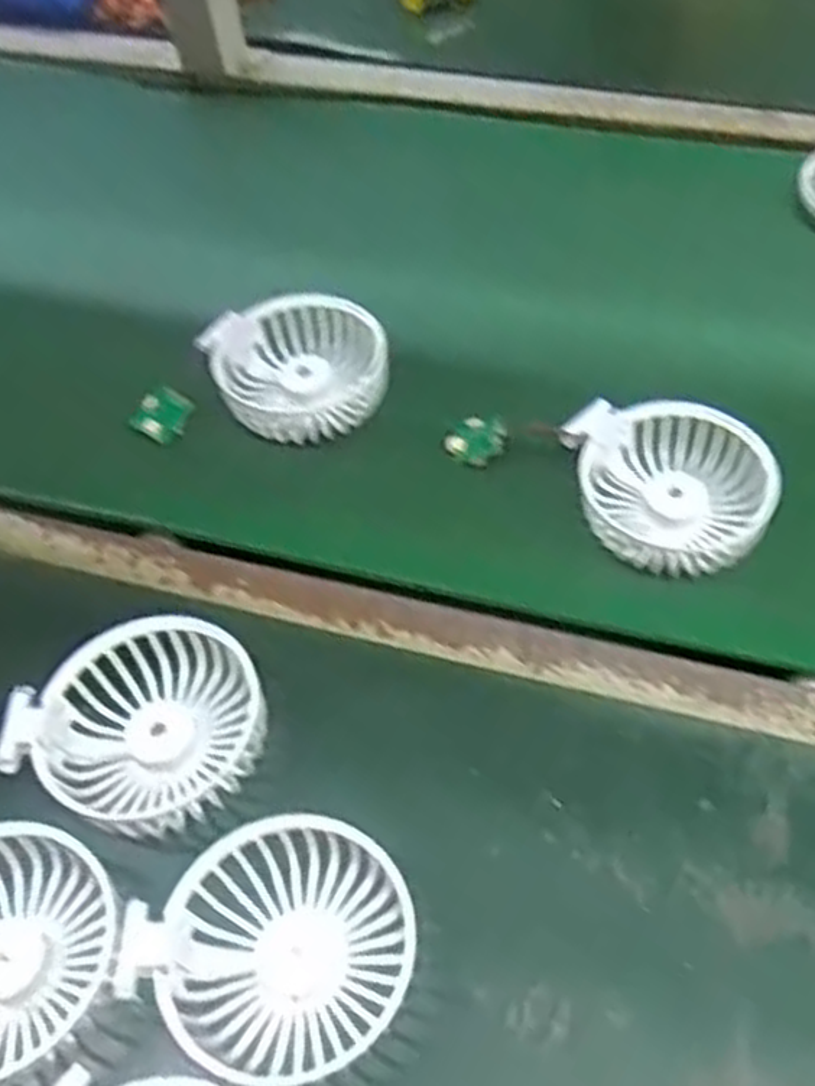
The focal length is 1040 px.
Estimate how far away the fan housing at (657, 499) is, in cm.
50.3
